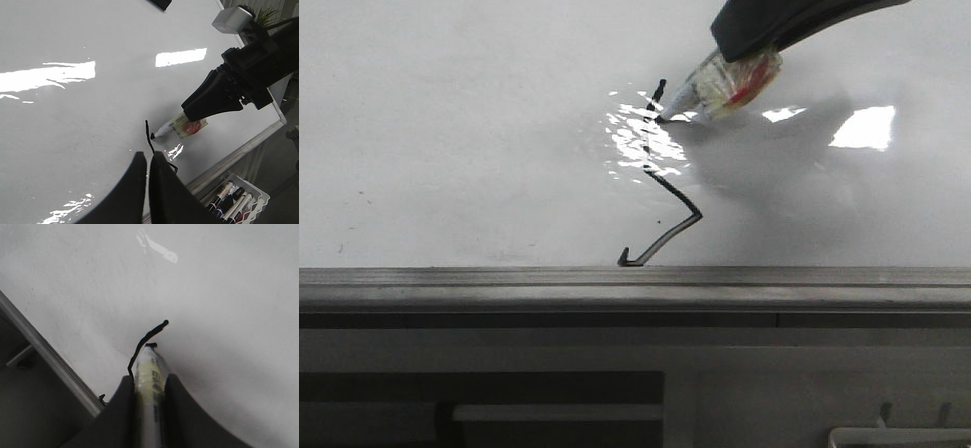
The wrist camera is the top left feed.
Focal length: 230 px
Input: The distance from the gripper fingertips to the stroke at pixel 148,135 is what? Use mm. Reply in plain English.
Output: Around 216 millimeters, I'd say.
